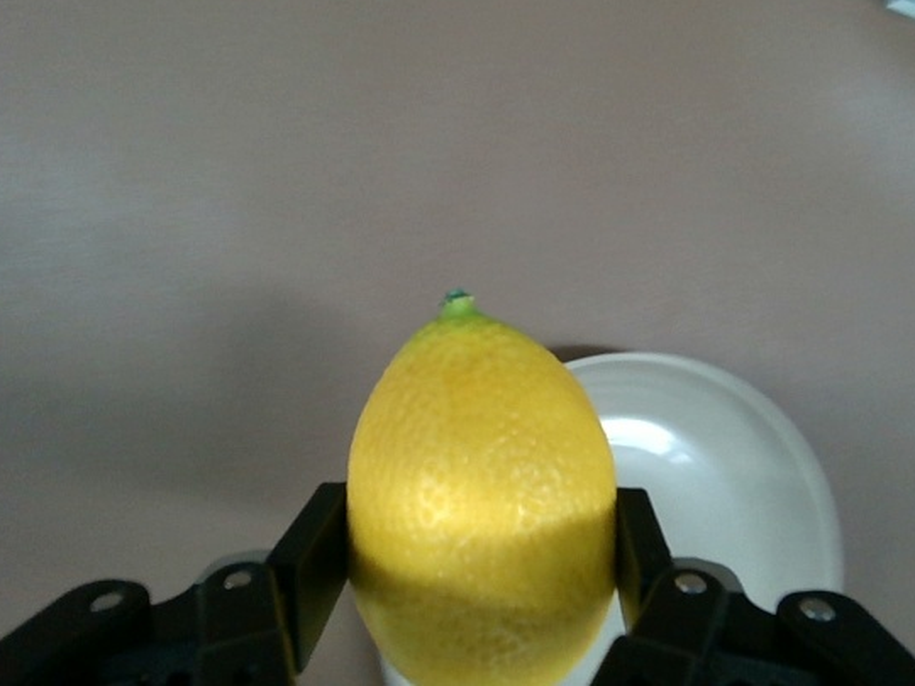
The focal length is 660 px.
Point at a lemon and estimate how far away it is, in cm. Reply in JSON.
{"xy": [482, 481], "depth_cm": 12.3}
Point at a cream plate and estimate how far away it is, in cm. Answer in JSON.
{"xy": [731, 475], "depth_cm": 29.9}
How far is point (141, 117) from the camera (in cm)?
26.0
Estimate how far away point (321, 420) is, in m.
0.271
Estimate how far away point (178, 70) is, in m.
0.263
